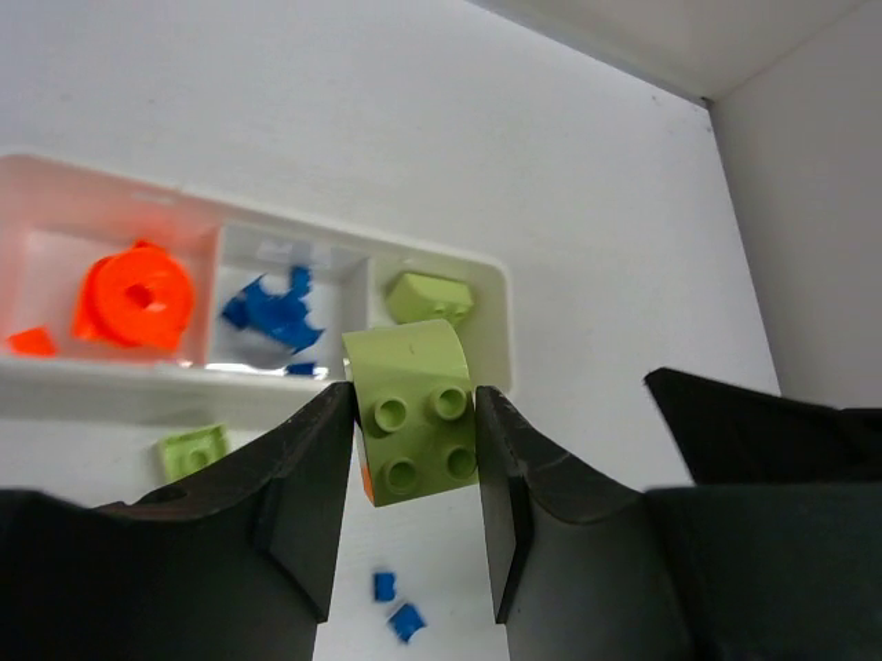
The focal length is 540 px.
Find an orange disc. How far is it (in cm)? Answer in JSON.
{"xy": [142, 289], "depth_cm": 26.9}
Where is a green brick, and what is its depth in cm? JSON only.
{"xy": [408, 371], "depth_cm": 14.3}
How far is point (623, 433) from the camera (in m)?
0.452
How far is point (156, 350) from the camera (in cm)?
27.4
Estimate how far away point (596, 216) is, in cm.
51.0
